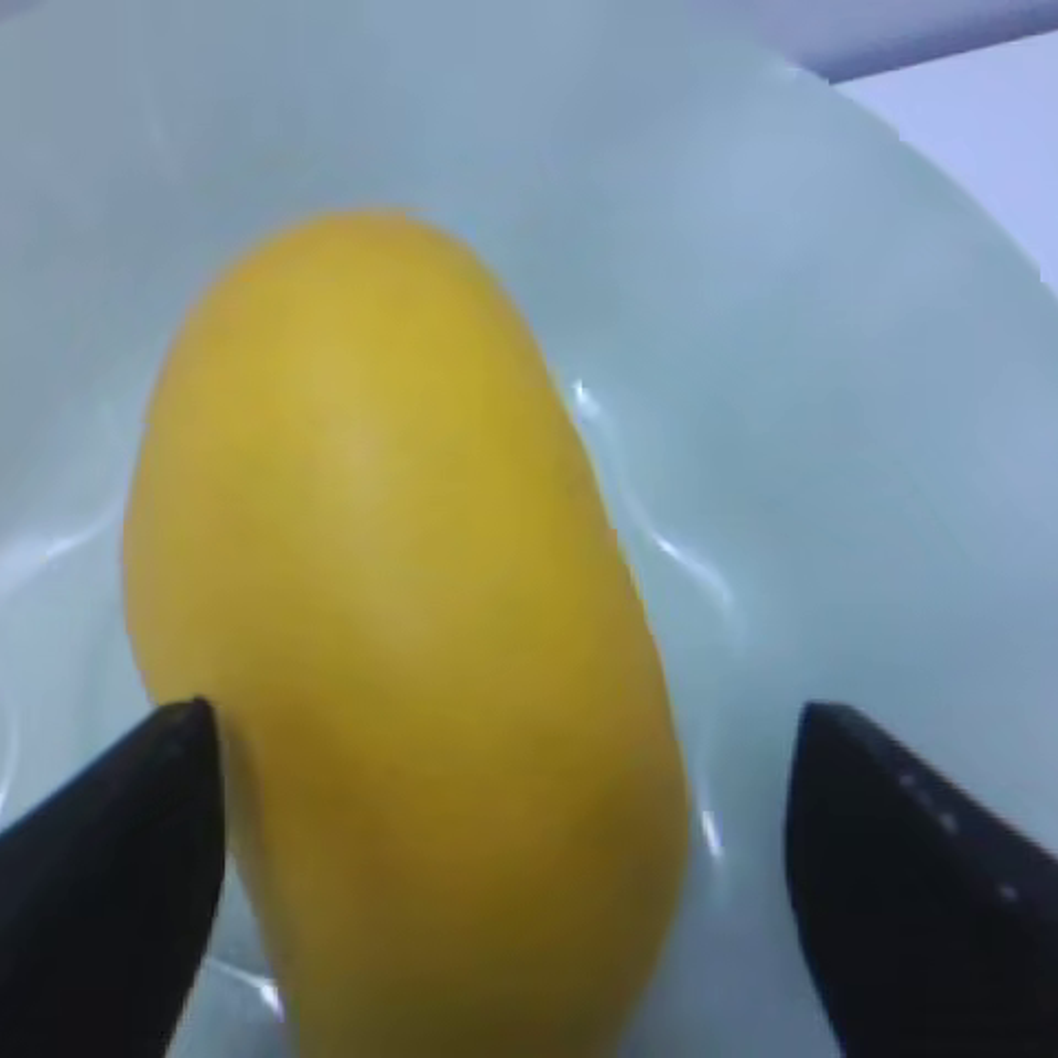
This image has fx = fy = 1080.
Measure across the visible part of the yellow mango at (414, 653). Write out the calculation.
Real span ~ 5.0 cm
Edges: (222, 724), (632, 574)
Span in the image = sqrt((632 - 222)**2 + (724 - 574)**2) = 437 px
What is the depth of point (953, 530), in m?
0.14
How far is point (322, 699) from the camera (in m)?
0.11
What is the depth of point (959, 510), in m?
0.14
